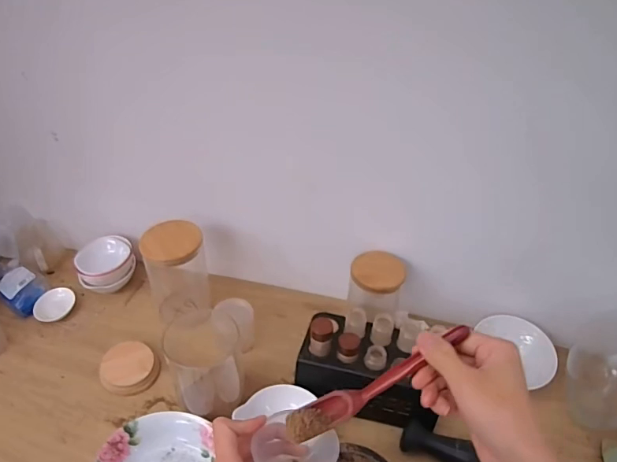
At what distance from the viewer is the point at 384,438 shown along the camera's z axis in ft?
2.000

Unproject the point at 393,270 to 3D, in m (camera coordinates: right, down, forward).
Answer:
(0.129, 0.058, 0.729)

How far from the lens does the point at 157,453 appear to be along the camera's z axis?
0.583 m

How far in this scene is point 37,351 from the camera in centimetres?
73.3

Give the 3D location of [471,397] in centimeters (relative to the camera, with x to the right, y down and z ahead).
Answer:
(11.4, 11.1, 30.8)

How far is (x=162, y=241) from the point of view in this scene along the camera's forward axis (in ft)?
2.350

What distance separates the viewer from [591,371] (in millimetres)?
622

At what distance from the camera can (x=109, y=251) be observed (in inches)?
33.25

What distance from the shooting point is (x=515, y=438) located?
0.278m

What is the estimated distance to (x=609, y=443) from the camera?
1.926 ft

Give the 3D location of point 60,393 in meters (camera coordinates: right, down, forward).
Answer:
(-0.393, 0.240, 0.662)

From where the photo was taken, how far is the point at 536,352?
0.694 metres
